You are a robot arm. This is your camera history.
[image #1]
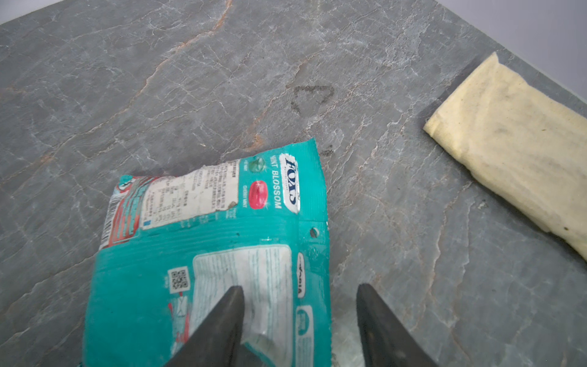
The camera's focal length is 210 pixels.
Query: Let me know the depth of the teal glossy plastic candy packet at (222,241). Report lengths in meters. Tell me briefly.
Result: It's roughly 0.108 meters from the lens.
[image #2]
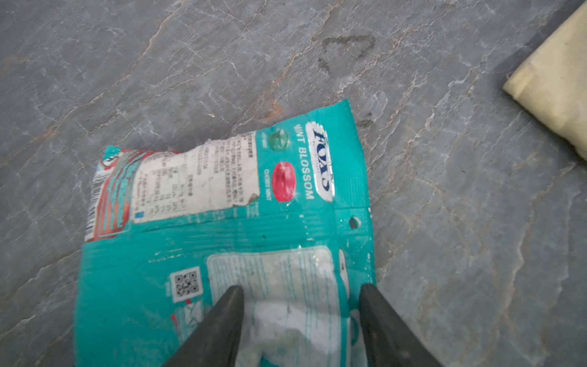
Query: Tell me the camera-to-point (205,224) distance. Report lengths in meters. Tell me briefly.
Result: The depth is 0.089 meters.
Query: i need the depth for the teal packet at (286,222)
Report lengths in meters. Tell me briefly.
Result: Looks like 0.087 meters.
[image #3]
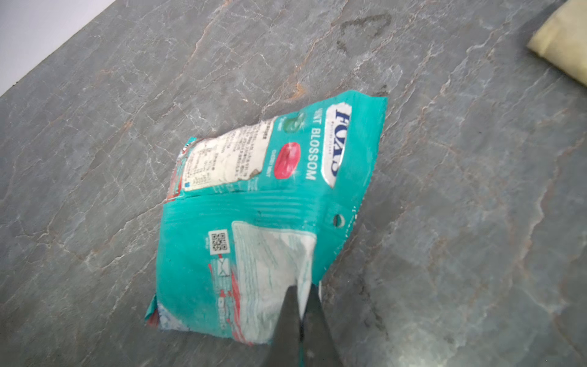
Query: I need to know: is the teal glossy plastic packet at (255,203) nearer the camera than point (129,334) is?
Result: Yes
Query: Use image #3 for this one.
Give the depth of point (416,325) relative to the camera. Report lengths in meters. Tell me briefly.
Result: Approximately 0.116 meters.
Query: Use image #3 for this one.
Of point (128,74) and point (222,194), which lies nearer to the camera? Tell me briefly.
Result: Point (222,194) is closer to the camera.
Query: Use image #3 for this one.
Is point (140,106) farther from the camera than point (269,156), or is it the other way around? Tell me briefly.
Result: Point (140,106) is the more distant one.
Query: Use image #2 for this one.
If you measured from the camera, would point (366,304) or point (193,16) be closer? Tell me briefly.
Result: It looks like point (366,304) is nearer.
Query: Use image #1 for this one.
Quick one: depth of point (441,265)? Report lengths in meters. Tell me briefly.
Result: It's about 0.158 meters away.
